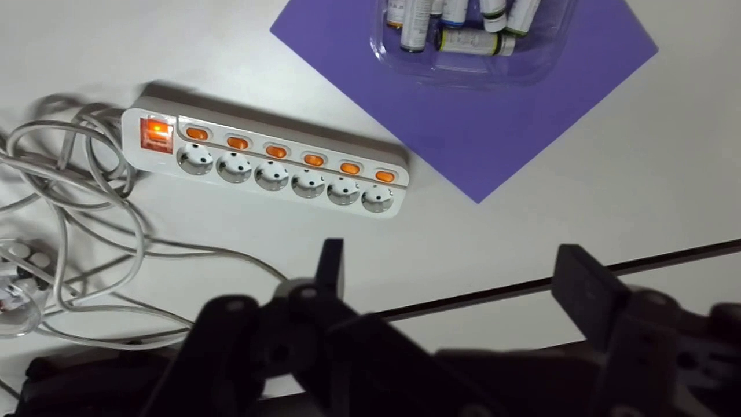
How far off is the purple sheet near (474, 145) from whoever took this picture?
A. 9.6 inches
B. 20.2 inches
B
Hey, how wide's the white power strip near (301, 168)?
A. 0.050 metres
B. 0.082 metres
B
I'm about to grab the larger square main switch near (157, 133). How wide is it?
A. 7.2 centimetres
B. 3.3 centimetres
B
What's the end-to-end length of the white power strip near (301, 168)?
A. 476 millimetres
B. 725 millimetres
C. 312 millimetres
C
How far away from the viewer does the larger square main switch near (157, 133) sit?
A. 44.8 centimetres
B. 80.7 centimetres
A
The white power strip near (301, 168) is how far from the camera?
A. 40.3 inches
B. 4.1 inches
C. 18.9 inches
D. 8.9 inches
C
